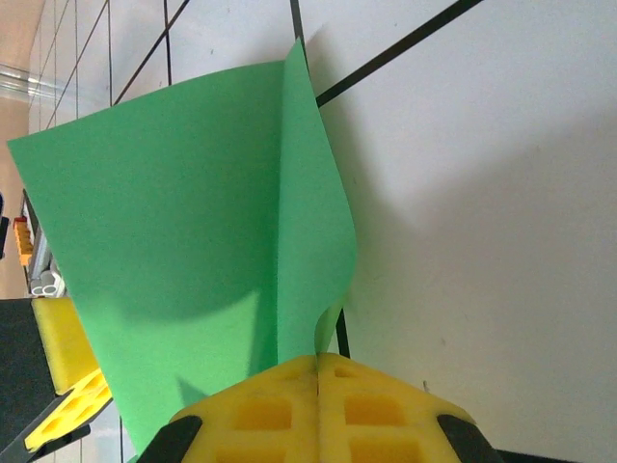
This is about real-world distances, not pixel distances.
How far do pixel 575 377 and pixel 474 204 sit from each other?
38mm

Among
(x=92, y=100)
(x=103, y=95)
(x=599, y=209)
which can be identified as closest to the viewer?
(x=599, y=209)

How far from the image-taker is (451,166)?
0.292ft

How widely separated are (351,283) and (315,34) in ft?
0.269

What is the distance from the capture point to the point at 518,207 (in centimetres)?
7.8

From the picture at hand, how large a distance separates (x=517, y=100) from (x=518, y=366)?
0.180ft

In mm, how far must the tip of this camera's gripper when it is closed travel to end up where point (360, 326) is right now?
20

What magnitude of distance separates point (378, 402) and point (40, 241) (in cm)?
37.4

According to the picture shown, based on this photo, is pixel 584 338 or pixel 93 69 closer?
pixel 584 338

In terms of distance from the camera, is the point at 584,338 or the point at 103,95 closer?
the point at 584,338

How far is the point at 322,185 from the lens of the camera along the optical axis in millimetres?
115

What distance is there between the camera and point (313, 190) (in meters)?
0.117

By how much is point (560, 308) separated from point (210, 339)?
9.2 centimetres

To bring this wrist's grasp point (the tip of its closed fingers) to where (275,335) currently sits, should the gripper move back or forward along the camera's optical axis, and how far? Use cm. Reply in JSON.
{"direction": "forward", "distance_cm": 3.0}

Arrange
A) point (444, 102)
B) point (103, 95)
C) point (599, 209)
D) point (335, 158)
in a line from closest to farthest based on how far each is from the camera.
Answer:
1. point (599, 209)
2. point (444, 102)
3. point (335, 158)
4. point (103, 95)

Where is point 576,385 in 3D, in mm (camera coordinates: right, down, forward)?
(50, 28, 70)

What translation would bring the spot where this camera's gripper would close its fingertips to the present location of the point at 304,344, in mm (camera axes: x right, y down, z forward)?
(-3, -3, 17)

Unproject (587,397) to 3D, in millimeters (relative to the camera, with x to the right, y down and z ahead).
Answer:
(51, 29, 68)

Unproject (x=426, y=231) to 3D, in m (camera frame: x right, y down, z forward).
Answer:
(0.029, -0.001, 0.093)

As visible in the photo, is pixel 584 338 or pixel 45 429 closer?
pixel 584 338

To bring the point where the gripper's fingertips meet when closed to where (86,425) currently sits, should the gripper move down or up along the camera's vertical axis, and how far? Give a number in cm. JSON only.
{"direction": "down", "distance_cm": 5.4}

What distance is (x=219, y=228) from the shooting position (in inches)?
4.65

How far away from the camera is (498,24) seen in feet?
0.271

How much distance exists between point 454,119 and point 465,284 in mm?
38

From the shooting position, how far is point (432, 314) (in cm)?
9.1

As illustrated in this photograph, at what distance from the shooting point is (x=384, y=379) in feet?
0.249

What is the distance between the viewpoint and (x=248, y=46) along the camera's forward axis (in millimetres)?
154
